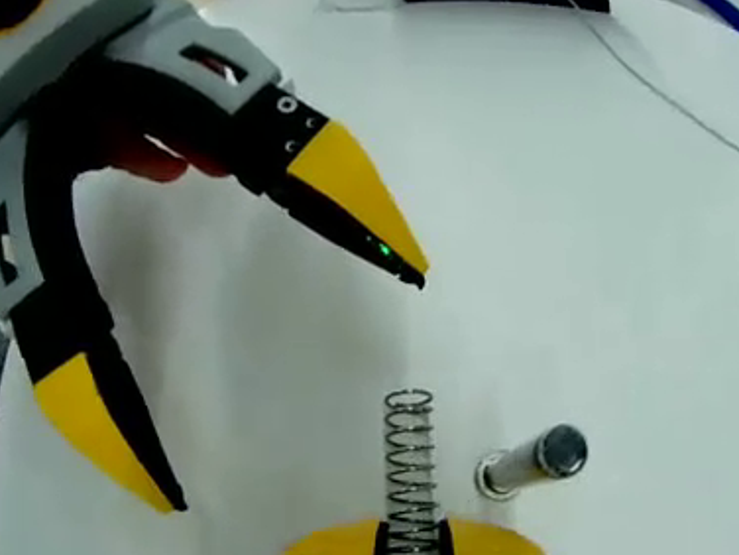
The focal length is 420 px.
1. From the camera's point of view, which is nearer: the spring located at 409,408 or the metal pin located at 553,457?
the metal pin
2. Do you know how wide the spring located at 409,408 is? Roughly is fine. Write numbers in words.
fifteen millimetres
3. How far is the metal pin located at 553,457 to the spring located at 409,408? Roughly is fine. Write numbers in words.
sixty-eight millimetres
